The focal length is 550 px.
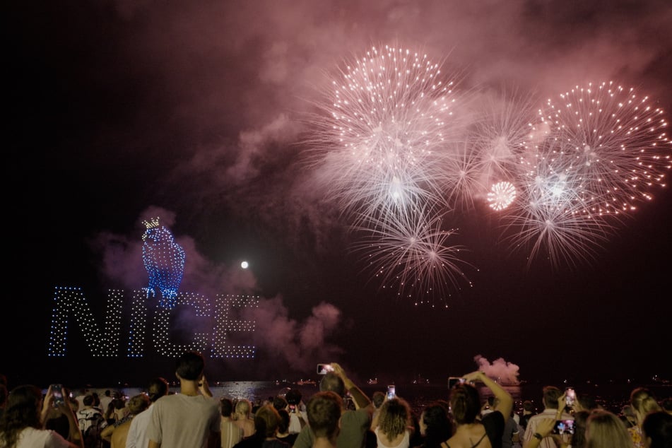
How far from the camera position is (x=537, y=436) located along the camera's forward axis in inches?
162

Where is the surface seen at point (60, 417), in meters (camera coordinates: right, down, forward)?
(-2.23, 1.57, 4.46)

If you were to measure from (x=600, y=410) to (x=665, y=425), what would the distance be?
0.38 meters

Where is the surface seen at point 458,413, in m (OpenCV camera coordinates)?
(0.89, 1.38, 4.03)

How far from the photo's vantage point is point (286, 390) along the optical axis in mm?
7223

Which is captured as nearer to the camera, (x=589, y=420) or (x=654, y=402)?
(x=589, y=420)

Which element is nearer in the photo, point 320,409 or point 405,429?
point 320,409

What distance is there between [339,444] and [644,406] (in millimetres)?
2621

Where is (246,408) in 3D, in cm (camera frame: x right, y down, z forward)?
(-104, 215, 647)

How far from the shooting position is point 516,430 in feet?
23.8

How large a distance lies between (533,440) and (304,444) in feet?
5.71

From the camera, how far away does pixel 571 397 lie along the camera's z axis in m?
5.73

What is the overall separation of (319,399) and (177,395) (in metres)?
1.19

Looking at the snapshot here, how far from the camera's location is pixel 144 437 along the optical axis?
4766 millimetres

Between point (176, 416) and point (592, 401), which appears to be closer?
point (176, 416)

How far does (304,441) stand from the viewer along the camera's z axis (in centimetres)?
386

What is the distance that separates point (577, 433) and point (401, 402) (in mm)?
1334

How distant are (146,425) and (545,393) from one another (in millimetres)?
4159

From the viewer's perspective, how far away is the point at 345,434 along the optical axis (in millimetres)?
4352

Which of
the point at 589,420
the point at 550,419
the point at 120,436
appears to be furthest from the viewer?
the point at 120,436

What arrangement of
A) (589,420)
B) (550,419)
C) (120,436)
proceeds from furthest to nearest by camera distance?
(120,436) → (550,419) → (589,420)

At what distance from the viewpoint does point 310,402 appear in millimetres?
3695

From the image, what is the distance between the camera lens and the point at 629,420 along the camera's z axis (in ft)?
19.8
